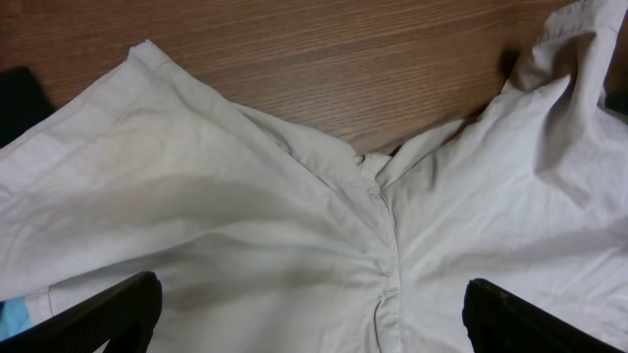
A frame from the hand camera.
Question: Which is the far one, the point at (502, 45) or the point at (82, 276)?
1) the point at (502, 45) 2) the point at (82, 276)
Answer: 1)

Question: depth from camera for the point at (165, 89)
1) 28.7 cm 2) 149.1 cm 3) 86.0 cm 4) 49.7 cm
Answer: 1)

Question: how far between the point at (502, 45) and the point at (553, 214)
1) 19.0 cm 2) 9.4 cm
Answer: 1)

Question: Say how far the point at (82, 276) is from the point at (584, 264).
1) 21.8 cm 2) 101.7 cm 3) 47.0 cm
Answer: 3)

Question: Would you say the point at (584, 264) is behind the point at (59, 234), depth-wise, from the camera's view?
1) No 2) Yes
Answer: 2)

Question: Could you estimate how far the point at (178, 220) is from the camera?
1) 67.4 cm 2) 42.7 cm 3) 27.0 cm
Answer: 3)

Question: Please compute the straight-line distance between the point at (178, 220) and the point at (165, 89).
1) 8.2 cm 2) 11.8 cm
Answer: 2)

Question: What distance is the point at (553, 214) from the camera at?
1) 19.2 cm 2) 32.5 cm
Answer: 2)

